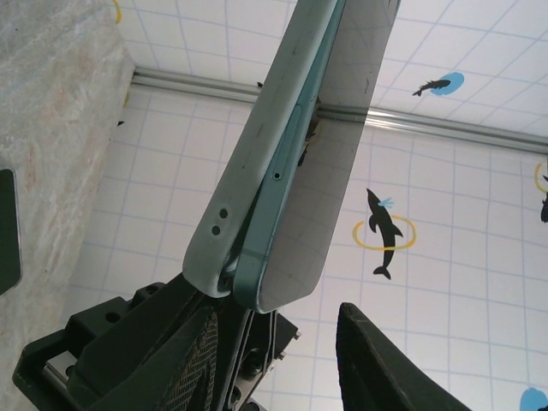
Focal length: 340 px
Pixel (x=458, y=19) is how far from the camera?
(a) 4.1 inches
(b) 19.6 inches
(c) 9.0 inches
b
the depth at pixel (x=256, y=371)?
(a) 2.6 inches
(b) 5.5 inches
b
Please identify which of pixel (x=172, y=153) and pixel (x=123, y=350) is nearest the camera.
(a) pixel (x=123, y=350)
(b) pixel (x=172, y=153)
a
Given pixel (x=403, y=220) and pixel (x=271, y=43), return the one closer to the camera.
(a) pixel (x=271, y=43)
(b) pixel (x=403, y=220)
a
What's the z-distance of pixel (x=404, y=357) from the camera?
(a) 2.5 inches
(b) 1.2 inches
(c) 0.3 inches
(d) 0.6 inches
a
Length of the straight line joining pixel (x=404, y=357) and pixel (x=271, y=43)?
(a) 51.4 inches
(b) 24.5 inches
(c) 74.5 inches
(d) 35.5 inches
b
